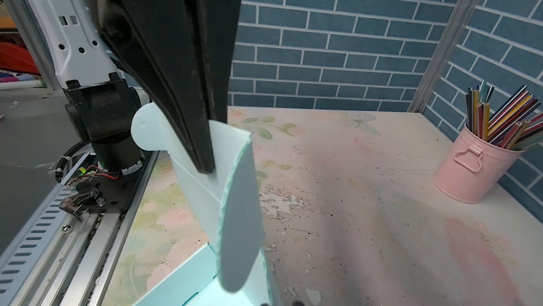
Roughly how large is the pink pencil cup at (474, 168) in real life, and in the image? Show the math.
Real size ≈ 11.3 cm
Edges: (455, 199), (490, 144)
Apparent size = √((490 - 455)² + (199 - 144)²) = 65 px
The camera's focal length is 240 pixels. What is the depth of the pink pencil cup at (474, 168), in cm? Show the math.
Depth = focal length · real size / apparent size = 240 · 11.3 / 65 = 41.7 cm
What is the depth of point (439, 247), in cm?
38.0
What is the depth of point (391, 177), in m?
0.49
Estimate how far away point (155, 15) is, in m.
0.07
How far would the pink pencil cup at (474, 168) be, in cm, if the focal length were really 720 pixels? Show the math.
Depth = focal length · real size / apparent size = 720 · 11.3 / 65 = 125.2 cm
